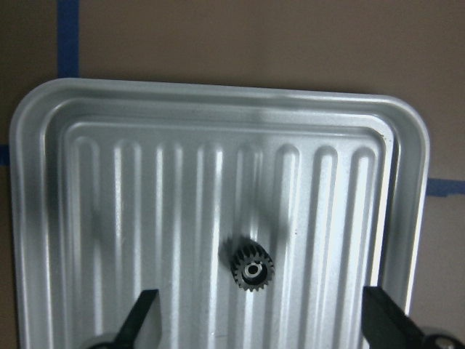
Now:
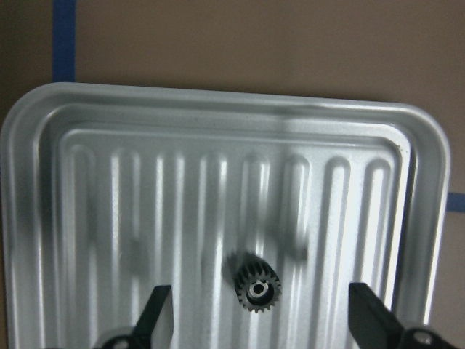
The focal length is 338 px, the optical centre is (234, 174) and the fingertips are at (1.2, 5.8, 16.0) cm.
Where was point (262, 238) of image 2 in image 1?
[256, 223]
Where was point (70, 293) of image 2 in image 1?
[76, 277]
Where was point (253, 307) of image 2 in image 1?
[248, 286]
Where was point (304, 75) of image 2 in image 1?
[294, 70]
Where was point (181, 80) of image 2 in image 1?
[178, 75]
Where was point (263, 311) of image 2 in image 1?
[257, 290]
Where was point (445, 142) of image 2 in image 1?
[424, 131]
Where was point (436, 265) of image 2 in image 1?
[417, 247]
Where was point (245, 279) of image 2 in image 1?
[241, 261]
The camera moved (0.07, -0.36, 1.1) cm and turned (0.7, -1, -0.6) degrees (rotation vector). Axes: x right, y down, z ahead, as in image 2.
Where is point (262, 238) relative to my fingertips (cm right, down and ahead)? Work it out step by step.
Match in image 1: (256, 223)
Lens distortion: small, but the shift is too small to rely on once the turn is undone
Estimated depth ~ 16.5 cm
Right of the camera = (x - centre x) * depth / focal length = (262 - 234) * 16.5 / 338 = 1.4 cm
Down from the camera = (y - centre y) * depth / focal length = (238 - 174) * 16.5 / 338 = 3.1 cm
Offset = (right, down, depth) - fingertips = (1.4, 3.1, 16.5) - (1.2, 5.8, 16.0) = (0.2, -2.7, 0.5) cm
Between the fingers? no
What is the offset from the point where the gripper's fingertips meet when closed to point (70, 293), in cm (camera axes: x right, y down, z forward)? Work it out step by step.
Match in image 1: (76, 277)
Lens distortion: small
With the camera's turn undone = (76, 277) rotated by (-0.7, 1, 0.6) degrees = (81, 279)
Disparity in y = 279 - 293 = -14 px
Pixels from centre = 279 - 174 = 105 px
Depth = (focal length * move down - pixels from centre * move ahead) / disparity = (338 * (-0.36) - 105 * 1.1) / (-14) = (-121.68 - 115.5) / (-14) = -237.18 / (-14) = 16.9 cm
Right of the camera = (x - centre x) * depth / focal length = (70 - 234) * 16.9 / 338 = -8.2 cm
Down from the camera = (y - centre y) * depth / focal length = (293 - 174) * 16.9 / 338 = 5.9 cm
Offset = (right, down, depth) - fingertips = (-8.2, 5.9, 16.9) - (1.2, 5.8, 16.0) = (-9.4, 0.1, 0.9) cm
Between the fingers? no
